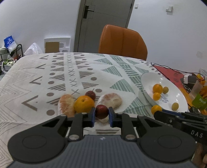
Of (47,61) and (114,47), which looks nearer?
(47,61)

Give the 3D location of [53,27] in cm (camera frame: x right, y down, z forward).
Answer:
(-77.2, -93.1, 117.4)

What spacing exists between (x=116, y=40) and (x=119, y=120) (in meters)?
0.713

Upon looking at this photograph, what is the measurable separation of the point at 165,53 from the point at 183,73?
13.06 inches

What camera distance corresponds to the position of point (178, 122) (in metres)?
0.107

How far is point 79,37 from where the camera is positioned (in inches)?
55.54

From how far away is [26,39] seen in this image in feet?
3.575

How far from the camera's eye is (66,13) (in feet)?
3.580

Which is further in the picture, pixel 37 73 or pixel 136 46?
pixel 136 46

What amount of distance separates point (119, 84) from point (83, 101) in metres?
0.145

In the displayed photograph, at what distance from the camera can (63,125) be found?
7.8 cm

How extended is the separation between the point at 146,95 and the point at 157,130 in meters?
0.202

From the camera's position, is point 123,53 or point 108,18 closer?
point 123,53

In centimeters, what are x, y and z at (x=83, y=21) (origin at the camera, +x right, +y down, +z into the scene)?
(-29.9, -103.5, 125.0)

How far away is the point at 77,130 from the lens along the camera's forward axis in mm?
68

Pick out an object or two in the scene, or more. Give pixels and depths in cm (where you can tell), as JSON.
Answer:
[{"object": "patterned tabletop", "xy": [32, 72], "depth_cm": 25.7}, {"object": "grey door", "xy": [103, 19], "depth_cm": 130.8}, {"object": "orange chair", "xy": [123, 42], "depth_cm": 73.7}, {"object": "cluttered black rack", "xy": [11, 54]}]

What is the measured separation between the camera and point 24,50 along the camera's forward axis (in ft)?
3.915

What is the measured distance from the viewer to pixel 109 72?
0.332 metres
